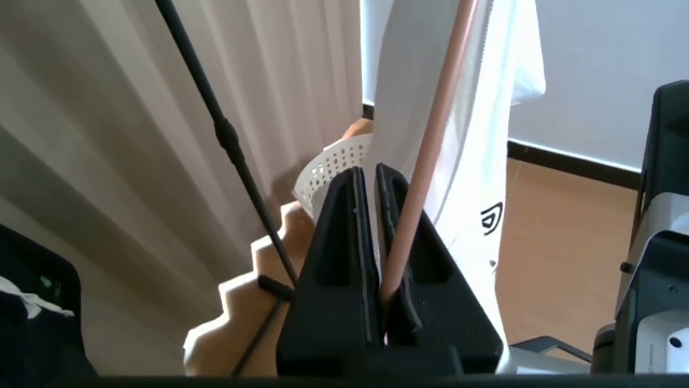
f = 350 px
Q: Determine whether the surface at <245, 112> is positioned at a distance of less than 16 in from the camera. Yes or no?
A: No.
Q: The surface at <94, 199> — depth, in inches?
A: 26.9 in.
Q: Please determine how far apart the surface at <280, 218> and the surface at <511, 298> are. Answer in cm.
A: 86.1 cm.
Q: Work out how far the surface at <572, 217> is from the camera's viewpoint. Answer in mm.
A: 1322 mm.
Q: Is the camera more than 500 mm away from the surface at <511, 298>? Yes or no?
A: Yes.
